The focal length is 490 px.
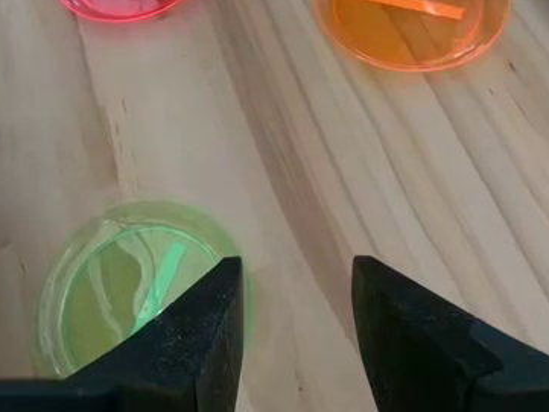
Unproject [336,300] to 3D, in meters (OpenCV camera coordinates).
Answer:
(0.042, 0.064, 0.344)

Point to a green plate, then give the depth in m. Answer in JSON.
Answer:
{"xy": [131, 292], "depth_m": 0.354}

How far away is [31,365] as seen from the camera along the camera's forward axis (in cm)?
34.2

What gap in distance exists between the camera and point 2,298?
0.360m

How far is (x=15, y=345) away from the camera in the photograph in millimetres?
347

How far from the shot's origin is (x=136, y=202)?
1.237ft

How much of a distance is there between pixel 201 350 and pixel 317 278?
0.289m

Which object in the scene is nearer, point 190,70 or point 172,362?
point 172,362

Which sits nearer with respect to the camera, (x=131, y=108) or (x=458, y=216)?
(x=458, y=216)

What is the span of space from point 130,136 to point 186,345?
355 mm

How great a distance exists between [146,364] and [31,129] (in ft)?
1.319

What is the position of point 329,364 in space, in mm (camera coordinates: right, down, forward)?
(36, 104, 331)

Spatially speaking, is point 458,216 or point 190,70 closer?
point 458,216

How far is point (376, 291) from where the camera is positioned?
90 millimetres

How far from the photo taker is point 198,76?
1.350ft

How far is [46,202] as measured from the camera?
1.255ft

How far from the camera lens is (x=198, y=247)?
36.2 cm

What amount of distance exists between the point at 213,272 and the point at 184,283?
26.6cm
